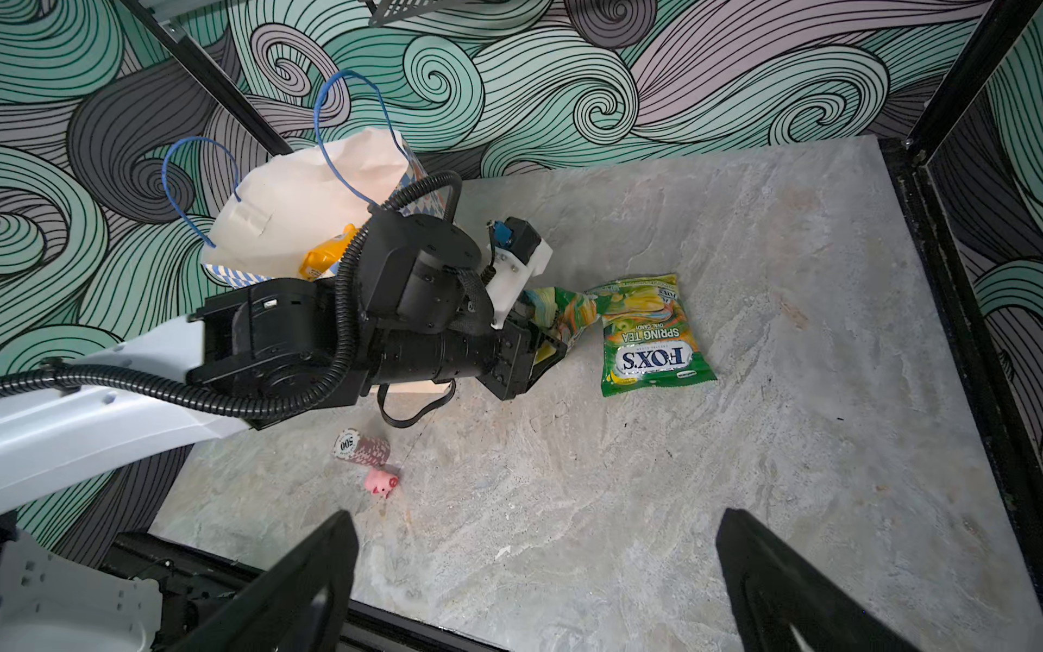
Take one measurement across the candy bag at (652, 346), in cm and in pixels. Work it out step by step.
Physical span ≈ 14.5 cm
Opposite edges: (642, 277), (659, 386)
Span in pixels = √((659 - 642)² + (386 - 277)²) = 110 px
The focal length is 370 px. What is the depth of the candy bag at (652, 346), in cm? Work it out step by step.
Distance from the camera = focal length × physical span / span in pixels = 370 × 14.5 / 110 = 48.8 cm
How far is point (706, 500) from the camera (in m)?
0.41
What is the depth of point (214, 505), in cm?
59.1
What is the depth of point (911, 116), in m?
0.55
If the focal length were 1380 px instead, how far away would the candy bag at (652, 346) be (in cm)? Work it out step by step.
Distance from the camera = focal length × physical span / span in pixels = 1380 × 14.5 / 110 = 181.9 cm
